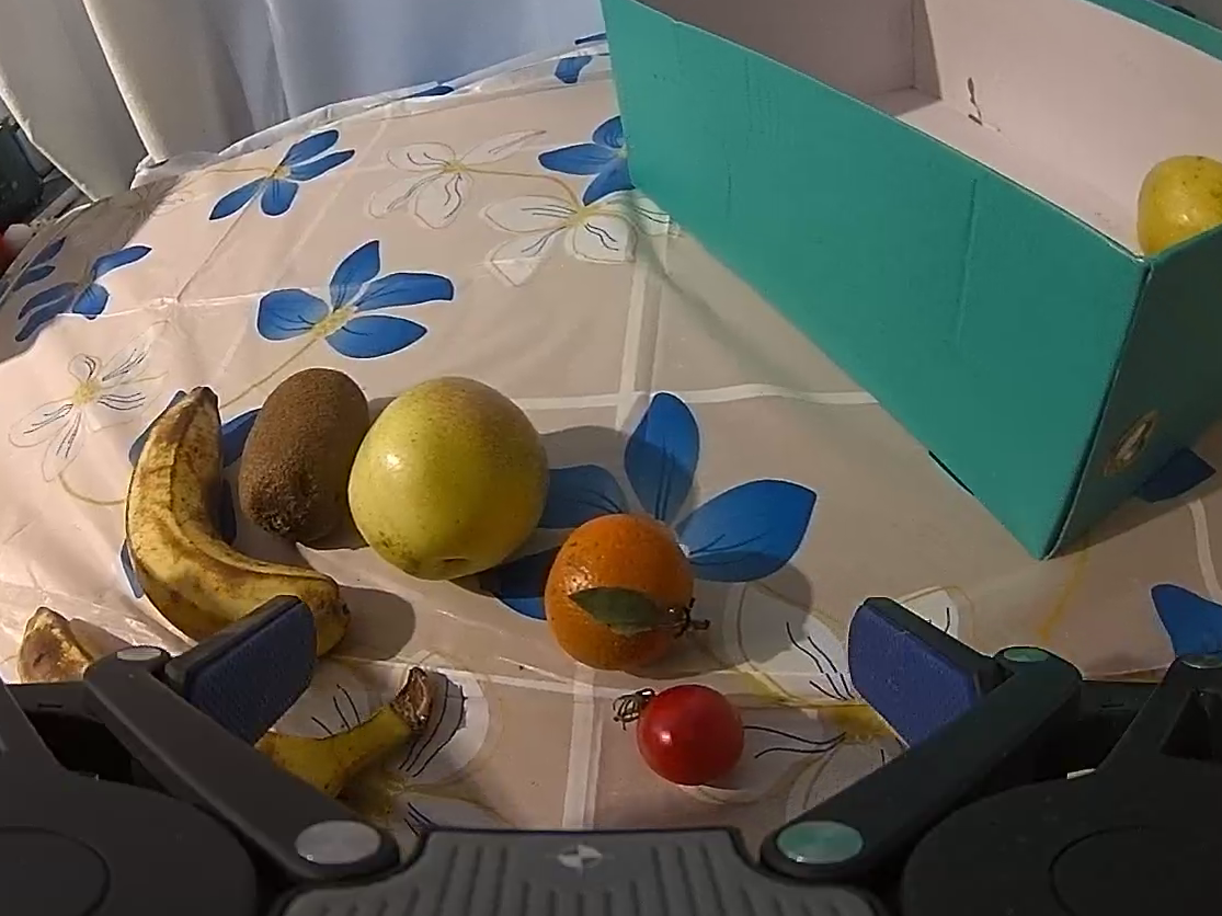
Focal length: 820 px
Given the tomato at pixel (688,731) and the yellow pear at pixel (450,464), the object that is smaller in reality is the tomato.
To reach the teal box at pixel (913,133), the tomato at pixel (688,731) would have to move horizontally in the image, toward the right.
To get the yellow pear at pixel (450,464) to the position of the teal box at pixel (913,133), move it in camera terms 12.5cm to the right, 8.9cm up and 3.1cm back.
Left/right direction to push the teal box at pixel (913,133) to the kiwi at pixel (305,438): left.
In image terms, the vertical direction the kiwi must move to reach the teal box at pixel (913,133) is up.
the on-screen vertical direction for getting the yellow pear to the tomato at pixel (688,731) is down
